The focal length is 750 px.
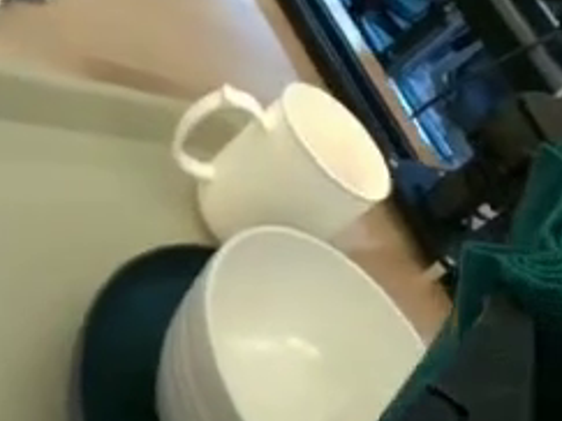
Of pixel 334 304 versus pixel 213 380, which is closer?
pixel 213 380

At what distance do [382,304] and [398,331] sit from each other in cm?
1.7

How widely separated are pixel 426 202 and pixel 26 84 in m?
0.389

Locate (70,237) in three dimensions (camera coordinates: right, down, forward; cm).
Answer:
(-9.7, 1.3, 39.5)

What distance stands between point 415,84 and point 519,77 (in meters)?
1.804

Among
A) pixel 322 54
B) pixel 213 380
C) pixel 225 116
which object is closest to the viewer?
pixel 213 380

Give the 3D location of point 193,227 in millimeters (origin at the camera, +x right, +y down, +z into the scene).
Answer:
(-48, 10, 464)

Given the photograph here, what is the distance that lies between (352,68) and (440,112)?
6.683 ft

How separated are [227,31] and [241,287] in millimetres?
367

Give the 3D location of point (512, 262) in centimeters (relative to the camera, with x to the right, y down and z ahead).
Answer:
(3.2, 0.7, 9.9)

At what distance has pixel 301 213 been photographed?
43.5 cm

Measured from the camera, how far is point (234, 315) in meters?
0.370

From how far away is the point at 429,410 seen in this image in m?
0.068

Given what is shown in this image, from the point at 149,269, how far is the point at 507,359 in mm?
309

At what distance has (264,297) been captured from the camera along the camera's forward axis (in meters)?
0.377

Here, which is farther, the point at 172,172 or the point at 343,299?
the point at 172,172

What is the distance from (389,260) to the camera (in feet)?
2.055

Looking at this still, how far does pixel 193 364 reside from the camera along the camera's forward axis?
0.296 metres

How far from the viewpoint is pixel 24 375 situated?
1.093ft

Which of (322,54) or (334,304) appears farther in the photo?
(322,54)

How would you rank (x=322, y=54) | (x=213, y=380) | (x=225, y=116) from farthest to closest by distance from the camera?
(x=322, y=54)
(x=225, y=116)
(x=213, y=380)

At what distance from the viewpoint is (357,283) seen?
39.5cm

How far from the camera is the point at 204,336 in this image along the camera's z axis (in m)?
0.293
